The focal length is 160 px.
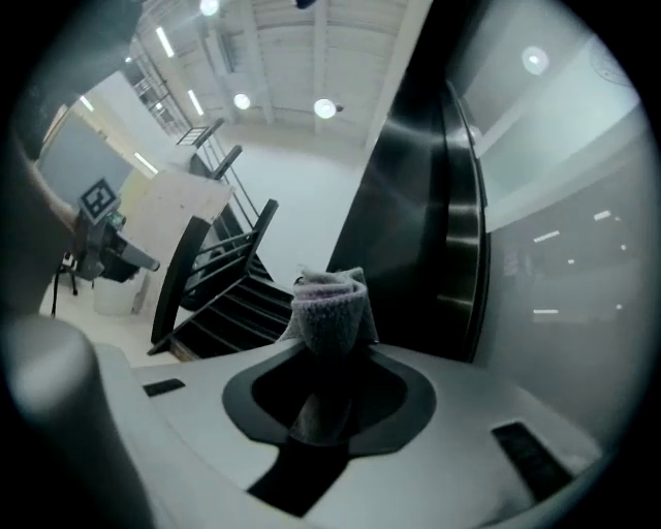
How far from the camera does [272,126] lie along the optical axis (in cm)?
402.8

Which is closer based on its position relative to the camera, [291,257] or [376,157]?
[376,157]

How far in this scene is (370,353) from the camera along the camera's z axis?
7.6 cm

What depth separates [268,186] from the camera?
3.59 m

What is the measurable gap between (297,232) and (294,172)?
1753 mm

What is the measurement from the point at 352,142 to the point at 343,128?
50.4cm

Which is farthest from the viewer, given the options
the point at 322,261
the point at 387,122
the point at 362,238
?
the point at 322,261

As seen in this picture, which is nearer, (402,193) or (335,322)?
(335,322)

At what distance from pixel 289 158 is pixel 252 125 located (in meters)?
2.32

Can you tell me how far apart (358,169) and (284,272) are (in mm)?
3360

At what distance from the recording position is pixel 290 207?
3.55 meters

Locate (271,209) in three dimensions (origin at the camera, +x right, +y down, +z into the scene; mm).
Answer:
(-958, -777, 2317)

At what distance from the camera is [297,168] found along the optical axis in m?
3.78

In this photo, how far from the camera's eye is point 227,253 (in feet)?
5.62

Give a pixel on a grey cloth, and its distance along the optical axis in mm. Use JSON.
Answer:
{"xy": [332, 308], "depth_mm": 76}

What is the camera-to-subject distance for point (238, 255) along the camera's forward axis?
7.010 feet

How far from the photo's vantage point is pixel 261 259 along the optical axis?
3281mm

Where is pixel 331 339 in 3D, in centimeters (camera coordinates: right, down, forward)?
(0.0, 4.5, 7.9)
